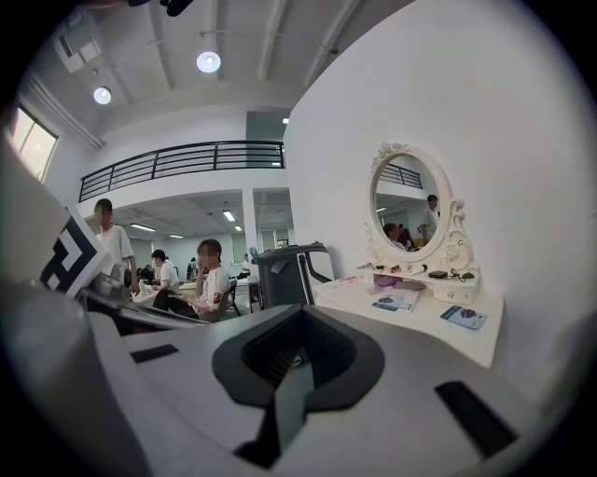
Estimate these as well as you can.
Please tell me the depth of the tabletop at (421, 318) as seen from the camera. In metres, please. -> Around 0.36 metres.
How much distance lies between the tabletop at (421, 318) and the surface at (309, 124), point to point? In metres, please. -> 2.24 metres
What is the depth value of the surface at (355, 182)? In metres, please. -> The depth is 1.03 metres.
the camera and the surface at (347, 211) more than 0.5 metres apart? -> Yep
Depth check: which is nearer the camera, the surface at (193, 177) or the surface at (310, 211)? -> Pretty sure it's the surface at (310, 211).
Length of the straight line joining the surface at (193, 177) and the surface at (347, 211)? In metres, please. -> Approximately 2.88 metres.
